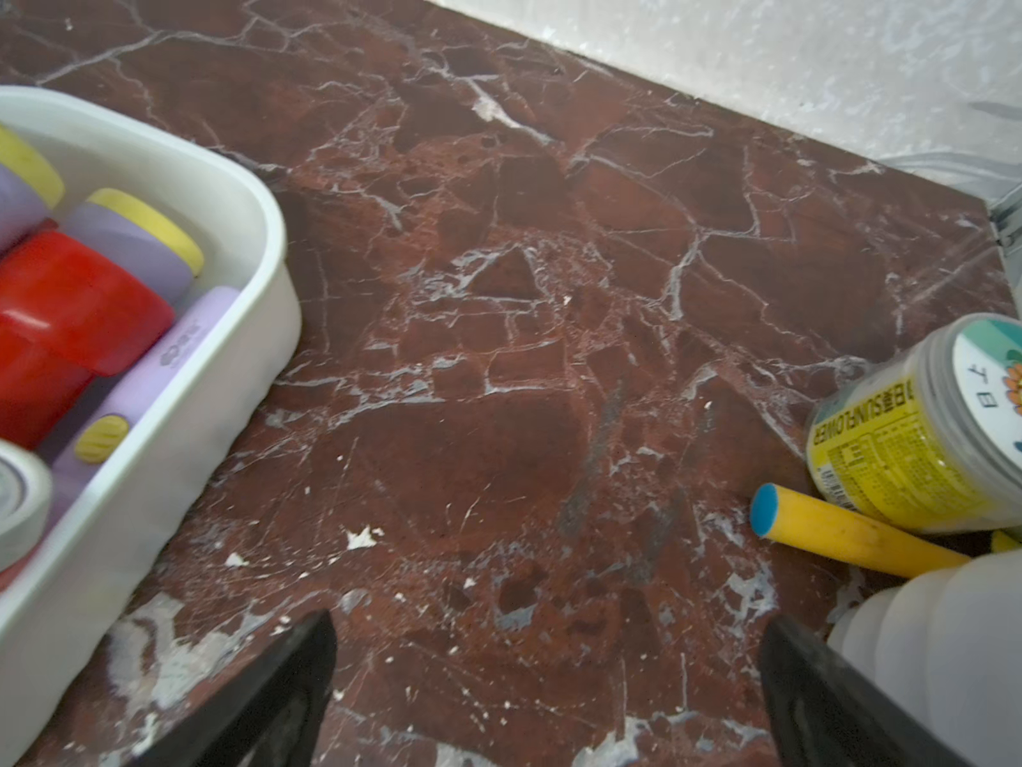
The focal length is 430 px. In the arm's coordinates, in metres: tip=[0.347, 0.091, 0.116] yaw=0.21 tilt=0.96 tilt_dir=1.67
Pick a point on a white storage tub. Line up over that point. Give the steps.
White storage tub: at (31, 643)
Going straight down, the gripper lands at: (505, 631)
Gap right in the picture: about -0.146 m
Gap up in the picture: about -0.005 m
Picture right, in the arm's axes = (cos(yaw), sin(yaw)) = (cos(0.21), sin(0.21)) = (0.978, 0.208)
Picture up, in the arm's axes = (-sin(yaw), cos(yaw)) = (-0.208, 0.978)
Move = gap right * picture right + gap up * picture up = -0.146 * (0.978, 0.208) + (-0.005) * (-0.208, 0.978) = (-0.142, -0.035) m
Target = tip + move = (0.347, 0.091) + (-0.142, -0.035) = (0.205, 0.056) m
Length of the move = sqrt((-0.142)^2 + (-0.035)^2) = 0.146 m
Lined up before moving (within 0.02 m)? 0.146 >= 0.02, so no
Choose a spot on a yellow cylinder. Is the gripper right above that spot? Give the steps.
Yellow cylinder: at (798, 520)
Going straight down, the gripper lands at: (505, 631)
Gap right in the picture: about 0.137 m
Gap up in the picture: about 0.045 m
Picture right, in the arm's axes = (cos(yaw), sin(yaw)) = (cos(0.21), sin(0.21)) = (0.978, 0.208)
Picture up, in the arm's axes = (-sin(yaw), cos(yaw)) = (-0.208, 0.978)
Move = gap right * picture right + gap up * picture up = 0.137 * (0.978, 0.208) + 0.045 * (-0.208, 0.978) = (0.125, 0.073) m
Target = tip + move = (0.347, 0.091) + (0.125, 0.073) = (0.472, 0.164) m
Length of the move = sqrt(0.125^2 + 0.073^2) = 0.145 m
Lined up (within 0.02 m)? 0.145 >= 0.02, so no
